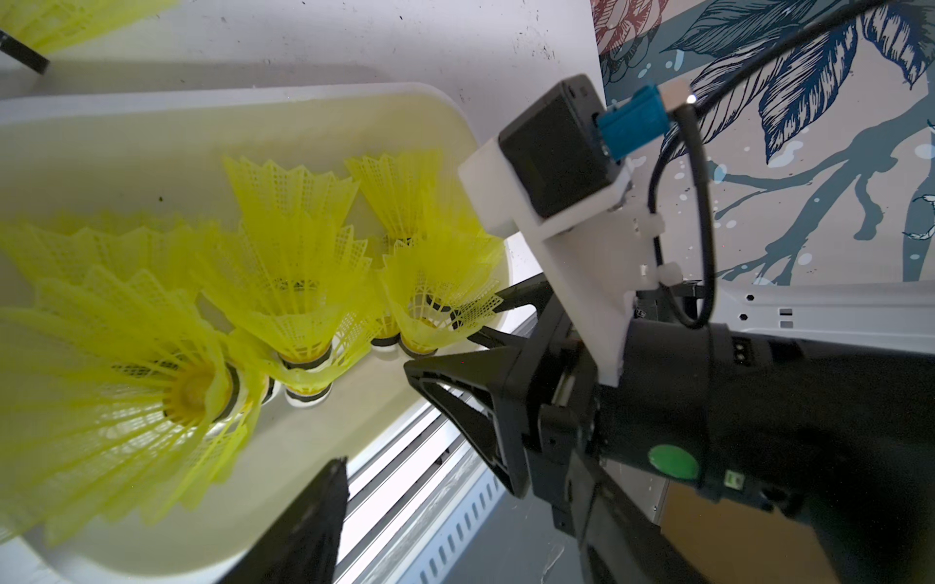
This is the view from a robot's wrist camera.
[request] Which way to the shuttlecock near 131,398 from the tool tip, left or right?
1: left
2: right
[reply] 1
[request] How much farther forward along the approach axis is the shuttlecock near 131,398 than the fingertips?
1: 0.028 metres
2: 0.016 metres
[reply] 1
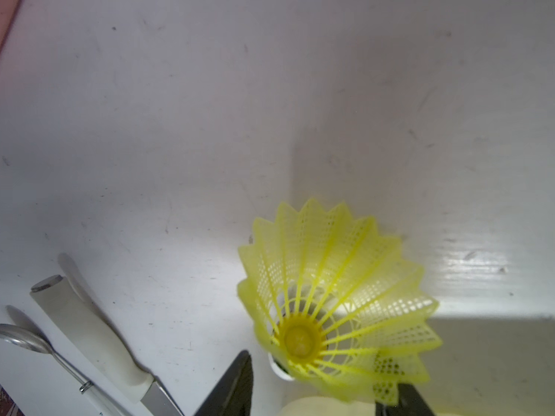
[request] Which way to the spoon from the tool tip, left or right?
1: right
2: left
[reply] 2
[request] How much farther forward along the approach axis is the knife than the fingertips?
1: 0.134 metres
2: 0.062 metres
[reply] 2
